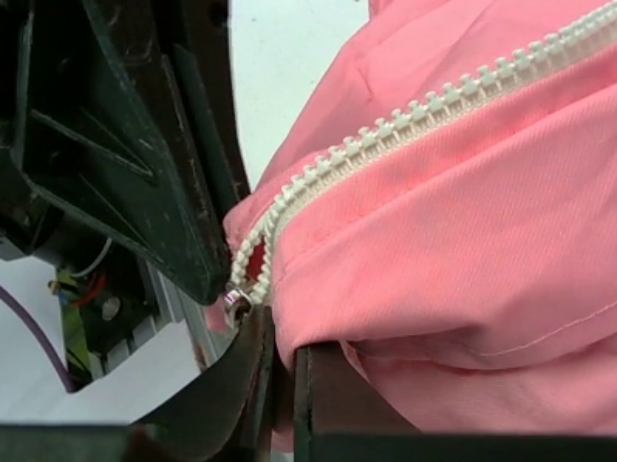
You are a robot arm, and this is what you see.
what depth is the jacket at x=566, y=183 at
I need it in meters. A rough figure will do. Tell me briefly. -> Looking through the camera, the jacket at x=566, y=183 is about 0.15m away.
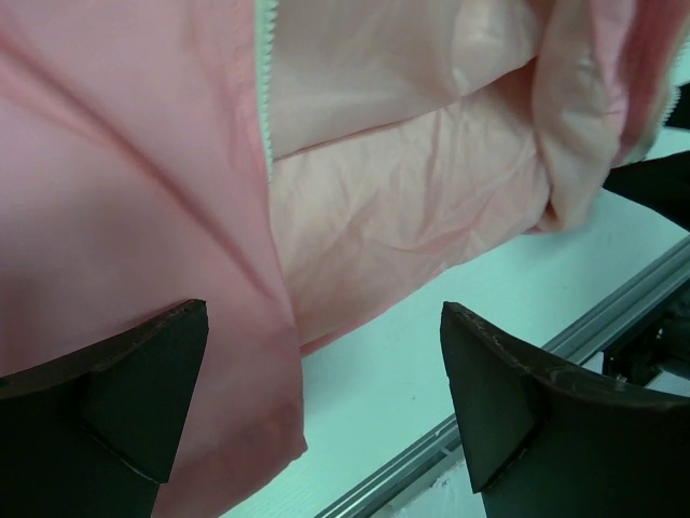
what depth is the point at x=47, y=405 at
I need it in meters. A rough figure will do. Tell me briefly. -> Looking through the camera, the point at x=47, y=405 is about 0.07m away.
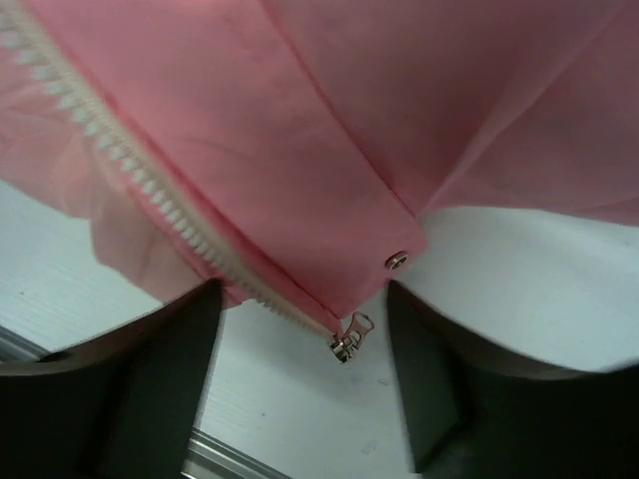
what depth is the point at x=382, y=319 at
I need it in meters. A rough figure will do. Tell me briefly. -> Looking through the camera, the point at x=382, y=319 is about 0.20m away.
